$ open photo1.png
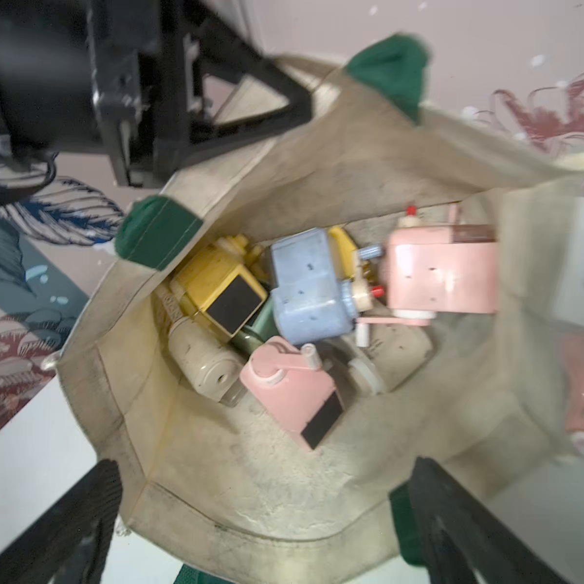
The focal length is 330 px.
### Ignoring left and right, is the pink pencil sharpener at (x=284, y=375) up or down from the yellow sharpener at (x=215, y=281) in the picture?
Down

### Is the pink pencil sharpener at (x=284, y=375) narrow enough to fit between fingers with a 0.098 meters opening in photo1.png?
Yes

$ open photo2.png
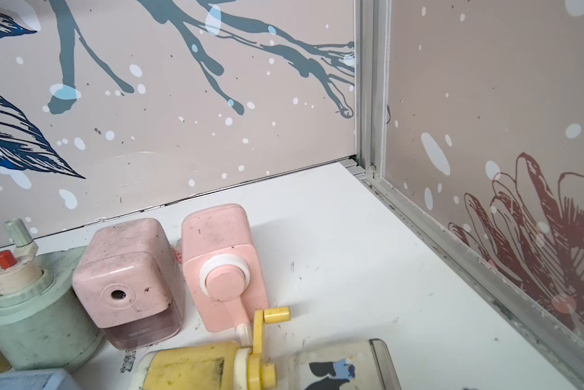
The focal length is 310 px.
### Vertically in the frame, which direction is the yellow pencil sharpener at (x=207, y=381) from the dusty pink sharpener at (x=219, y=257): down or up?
Down

